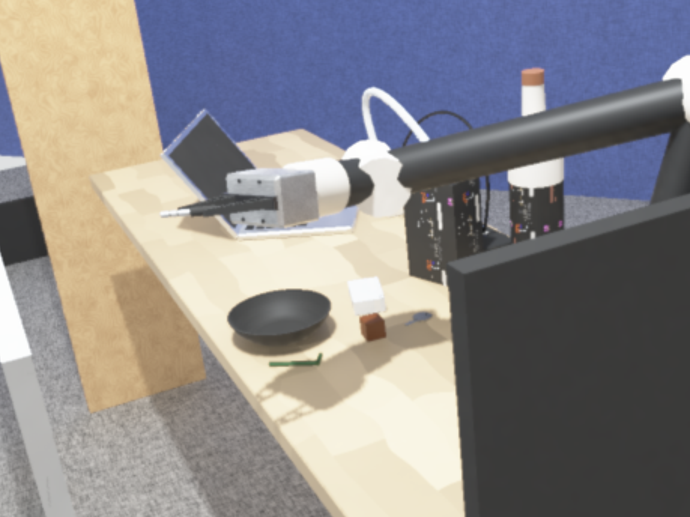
**Question:** how far away is the bowl @ x=280, y=316 from the box @ x=442, y=229
**Answer:** 0.26 meters.

**Question:** From the camera, how far is the point at x=108, y=326?
**Answer:** 2.62 meters.

**Question:** What depth does the camera see the bowl @ x=280, y=316 at?
**Answer:** 1.34 meters.

**Question:** Give the depth of the box @ x=442, y=229 relative to the camera.
**Answer:** 1.36 meters.

**Question:** How far back from the lens is the point at x=366, y=280?
**Answer:** 1.39 meters.

**Question:** Which one is closer up, the point at x=295, y=142 or the cube @ x=372, y=326?
**Answer:** The cube @ x=372, y=326.

**Question:** How far apart, point to point, are the cube @ x=372, y=326 and the point at x=295, y=142?
**Answer:** 1.06 meters.

